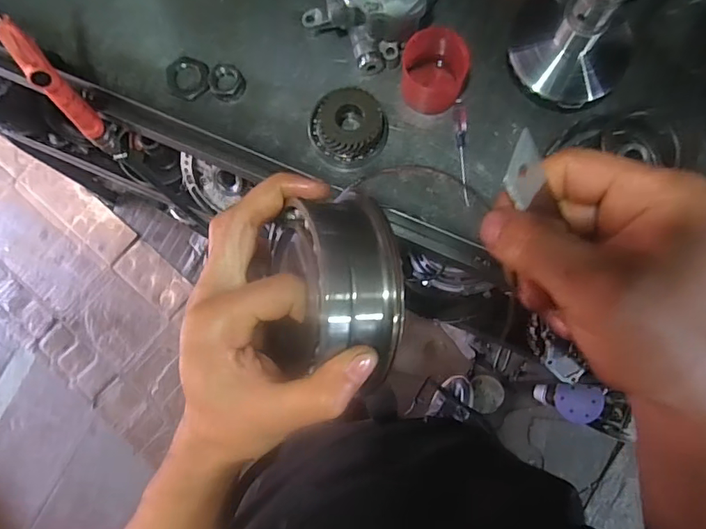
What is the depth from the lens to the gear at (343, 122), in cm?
51.6
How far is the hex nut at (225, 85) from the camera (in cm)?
52.3
